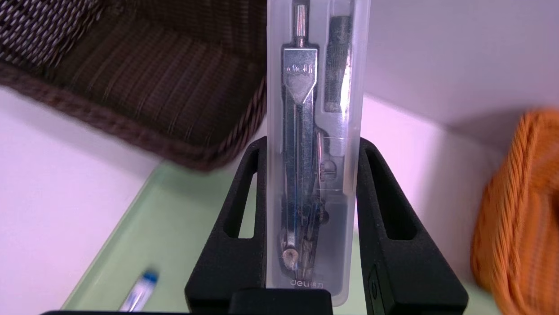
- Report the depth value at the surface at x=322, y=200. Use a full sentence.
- From the viewpoint of this photo, the surface at x=322, y=200 is 4.3 in away.
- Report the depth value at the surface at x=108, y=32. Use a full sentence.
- From the viewpoint of this photo, the surface at x=108, y=32 is 13.9 in away.
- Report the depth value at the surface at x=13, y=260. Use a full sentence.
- From the viewpoint of this photo, the surface at x=13, y=260 is 10.5 in away.
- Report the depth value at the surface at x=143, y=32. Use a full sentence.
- From the viewpoint of this photo, the surface at x=143, y=32 is 14.1 in away.
